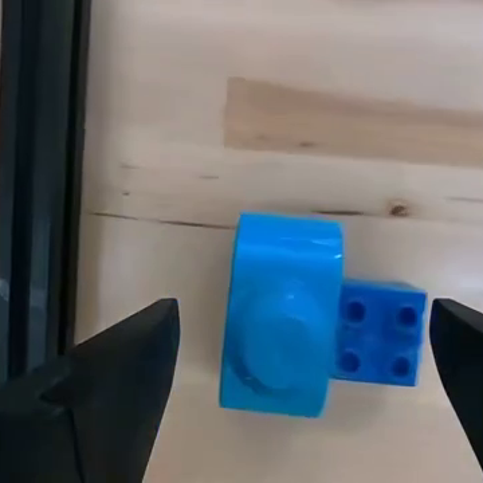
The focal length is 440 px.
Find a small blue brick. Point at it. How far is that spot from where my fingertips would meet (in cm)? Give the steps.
Where the fingertips would meet: pixel (310, 321), depth ≈ 11.0 cm
Small blue brick: pixel (383, 333), depth ≈ 14.1 cm
Forward = object depth - fingertip depth = 14.1 - 11.0 = 3.1 cm
Right of the fingertips ≈ 2.6 cm
Down from the fingertips ≈ 0.9 cm
Straight-line distance = √(forward² + right² + down²) = √(3.1² + 2.6² + 0.9²) = 4.1 cm
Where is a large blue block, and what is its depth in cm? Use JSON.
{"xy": [283, 333], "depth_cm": 11.6}
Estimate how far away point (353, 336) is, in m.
0.141
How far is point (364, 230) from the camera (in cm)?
15.7
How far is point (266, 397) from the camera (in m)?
0.124
